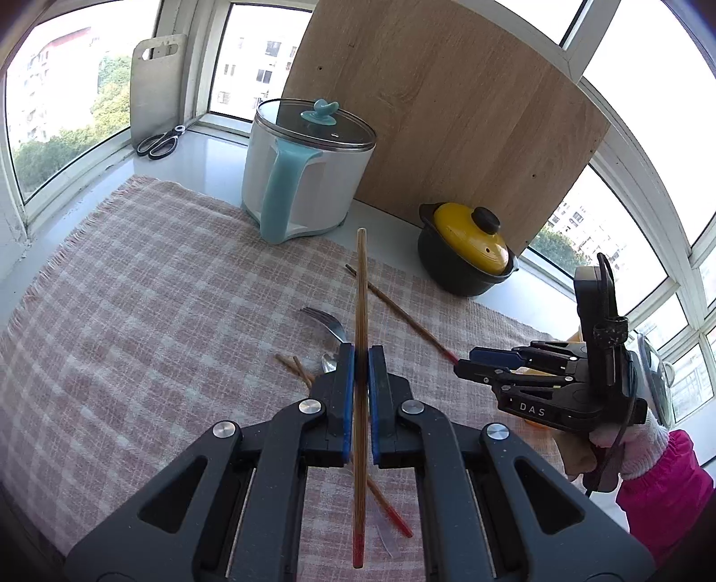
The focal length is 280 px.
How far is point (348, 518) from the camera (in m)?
0.187
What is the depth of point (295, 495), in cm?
4.7
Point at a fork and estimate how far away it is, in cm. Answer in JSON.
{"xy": [331, 324], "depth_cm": 31.4}
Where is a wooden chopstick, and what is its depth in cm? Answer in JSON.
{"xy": [381, 296], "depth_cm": 36.4}
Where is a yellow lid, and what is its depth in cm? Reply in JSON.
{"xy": [466, 229], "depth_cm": 37.9}
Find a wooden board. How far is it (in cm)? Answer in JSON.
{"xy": [473, 120], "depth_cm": 36.8}
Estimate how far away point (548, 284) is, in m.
0.622
